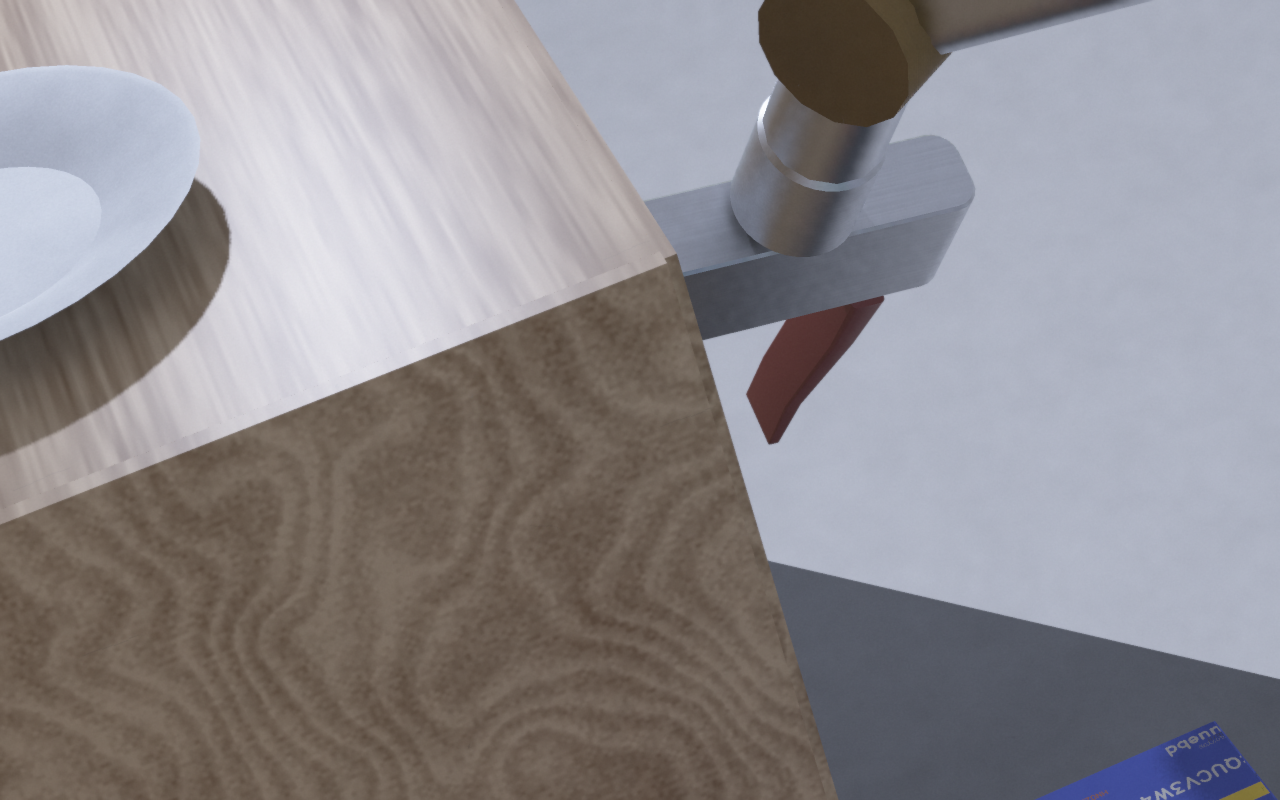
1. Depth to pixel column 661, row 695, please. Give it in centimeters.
roughly 102.2 centimeters
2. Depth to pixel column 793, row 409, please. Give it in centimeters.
roughly 138.0 centimeters
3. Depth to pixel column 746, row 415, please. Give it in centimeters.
roughly 291.4 centimeters
